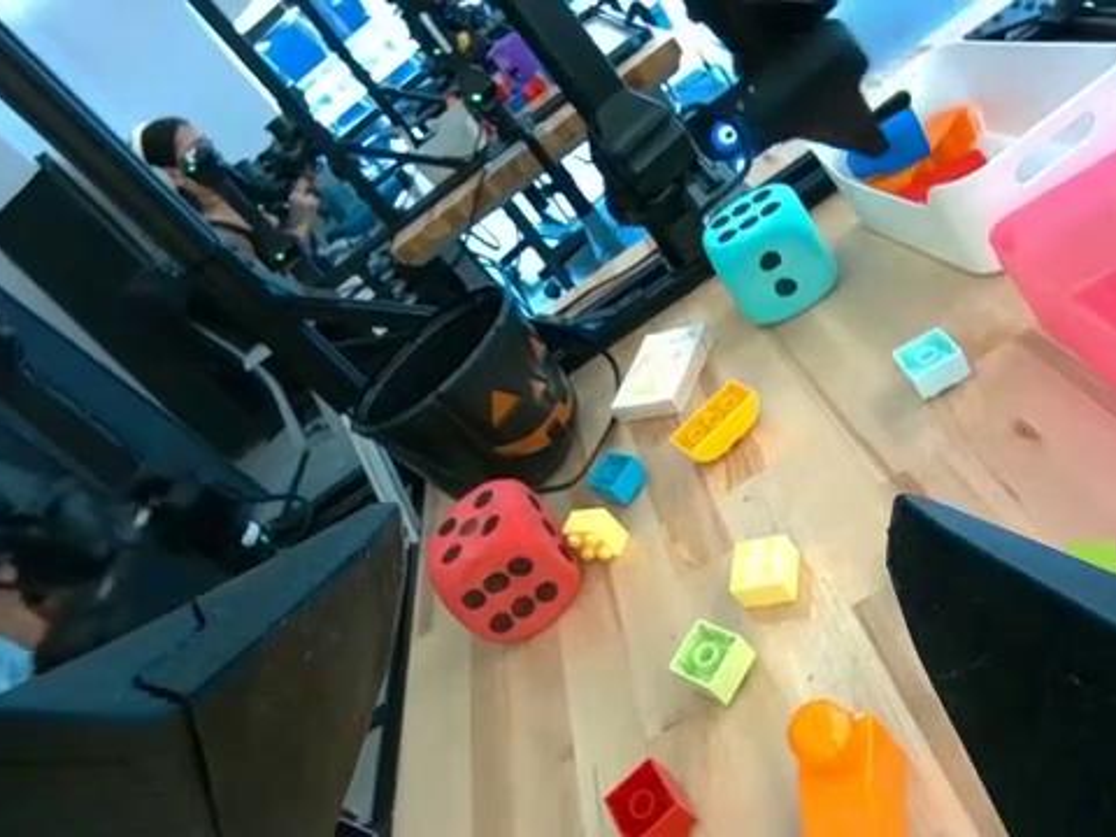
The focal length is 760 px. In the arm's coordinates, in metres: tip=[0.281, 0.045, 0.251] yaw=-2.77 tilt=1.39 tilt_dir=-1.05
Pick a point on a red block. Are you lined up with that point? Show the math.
Red block: at (654, 793)
Where the gripper would land, going straight down: below the image
Offset right in the image: about -0.154 m
Offset up in the image: about 0.119 m
Image right, in the arm's axes = (cos(yaw), sin(yaw)) = (cos(-2.77), sin(-2.77)) = (-0.932, -0.363)
Image up, in the arm's axes = (-sin(yaw), cos(yaw)) = (0.363, -0.932)
Move = offset right * image right + offset up * image up = -0.154 * (-0.932, -0.363) + 0.119 * (0.363, -0.932) = (0.187, -0.055) m
New position = tip + move = (0.281, 0.045) + (0.187, -0.055) = (0.468, -0.010) m
Length of the move = sqrt(0.187^2 + (-0.055)^2) = 0.195 m
Lined up (within 0.02 m)? 0.195 >= 0.02, so no
